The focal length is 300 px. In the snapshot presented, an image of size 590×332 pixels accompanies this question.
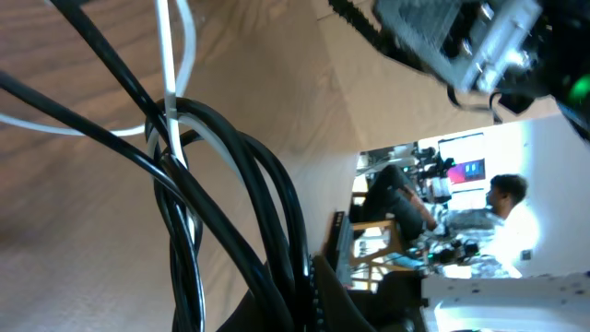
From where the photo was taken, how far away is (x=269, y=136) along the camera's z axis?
0.447m

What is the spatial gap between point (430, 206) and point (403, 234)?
0.925 feet

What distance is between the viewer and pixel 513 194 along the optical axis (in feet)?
6.172

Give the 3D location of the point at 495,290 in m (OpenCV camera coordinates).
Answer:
(0.252, 0.158, 0.376)

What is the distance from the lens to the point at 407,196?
6.413 ft

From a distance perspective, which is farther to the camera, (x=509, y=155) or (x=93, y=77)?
(x=509, y=155)

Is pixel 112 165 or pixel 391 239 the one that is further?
pixel 391 239

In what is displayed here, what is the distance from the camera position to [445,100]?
0.806 metres

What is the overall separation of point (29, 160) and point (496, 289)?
0.489m

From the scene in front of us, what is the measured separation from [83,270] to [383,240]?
2.088 meters

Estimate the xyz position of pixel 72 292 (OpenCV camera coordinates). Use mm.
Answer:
(-144, 81, 190)

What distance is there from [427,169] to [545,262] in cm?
232.7

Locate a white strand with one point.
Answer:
[171, 83]

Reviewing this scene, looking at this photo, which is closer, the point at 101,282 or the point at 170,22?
the point at 101,282

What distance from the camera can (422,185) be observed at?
2435 mm

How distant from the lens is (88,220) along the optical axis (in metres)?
0.205

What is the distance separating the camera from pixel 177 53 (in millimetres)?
306

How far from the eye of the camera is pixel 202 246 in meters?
0.295
